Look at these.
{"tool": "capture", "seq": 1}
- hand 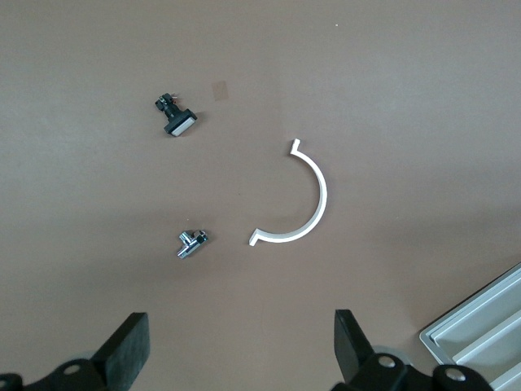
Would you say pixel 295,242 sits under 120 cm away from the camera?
Yes

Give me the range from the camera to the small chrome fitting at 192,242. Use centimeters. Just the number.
53.5

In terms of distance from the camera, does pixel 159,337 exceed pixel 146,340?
Yes

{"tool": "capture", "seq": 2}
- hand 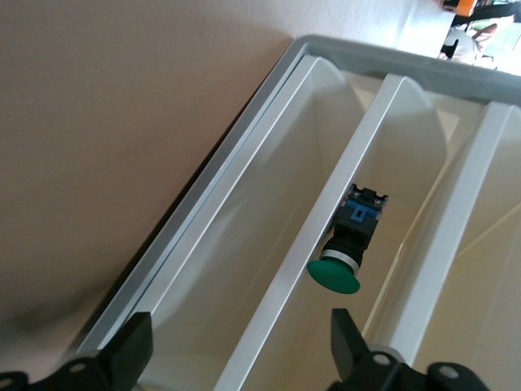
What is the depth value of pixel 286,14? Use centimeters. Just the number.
22.3

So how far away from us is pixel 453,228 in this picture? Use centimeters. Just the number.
16.3

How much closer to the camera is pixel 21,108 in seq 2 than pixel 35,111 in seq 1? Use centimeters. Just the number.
40.5

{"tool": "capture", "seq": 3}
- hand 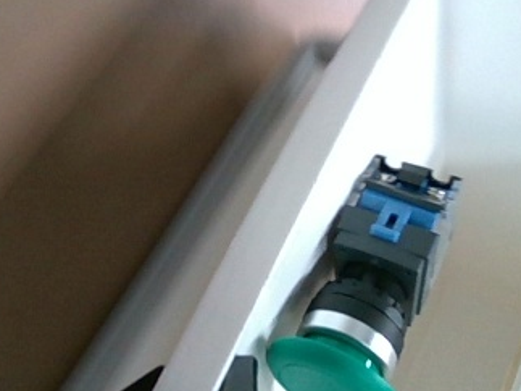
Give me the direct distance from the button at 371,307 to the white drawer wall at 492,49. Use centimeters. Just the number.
13.0

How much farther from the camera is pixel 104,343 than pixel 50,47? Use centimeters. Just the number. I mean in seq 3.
7.1

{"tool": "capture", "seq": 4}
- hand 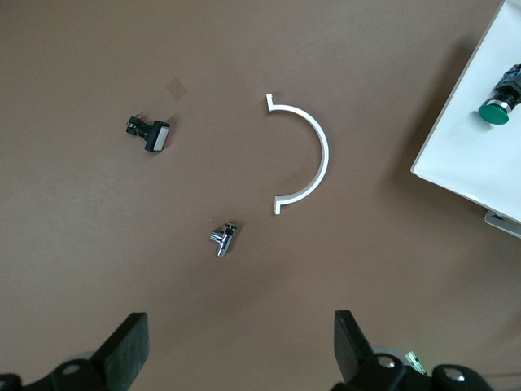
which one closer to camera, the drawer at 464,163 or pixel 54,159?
drawer at 464,163

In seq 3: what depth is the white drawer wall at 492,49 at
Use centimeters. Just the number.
24.6

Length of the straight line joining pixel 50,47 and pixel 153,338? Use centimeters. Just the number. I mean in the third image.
11.4

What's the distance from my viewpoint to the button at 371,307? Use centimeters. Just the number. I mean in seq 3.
17.3

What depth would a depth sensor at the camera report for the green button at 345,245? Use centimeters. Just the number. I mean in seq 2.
18.9

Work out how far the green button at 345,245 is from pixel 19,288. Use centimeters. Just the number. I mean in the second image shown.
16.5

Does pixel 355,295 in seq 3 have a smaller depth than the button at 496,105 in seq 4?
Yes

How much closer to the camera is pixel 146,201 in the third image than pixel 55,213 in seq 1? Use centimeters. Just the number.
30.1

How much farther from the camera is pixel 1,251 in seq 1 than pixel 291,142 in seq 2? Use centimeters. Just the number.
30.0

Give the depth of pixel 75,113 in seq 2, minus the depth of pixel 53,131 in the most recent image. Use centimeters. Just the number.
-39.3

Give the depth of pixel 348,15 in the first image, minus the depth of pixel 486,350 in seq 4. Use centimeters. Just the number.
-9.5

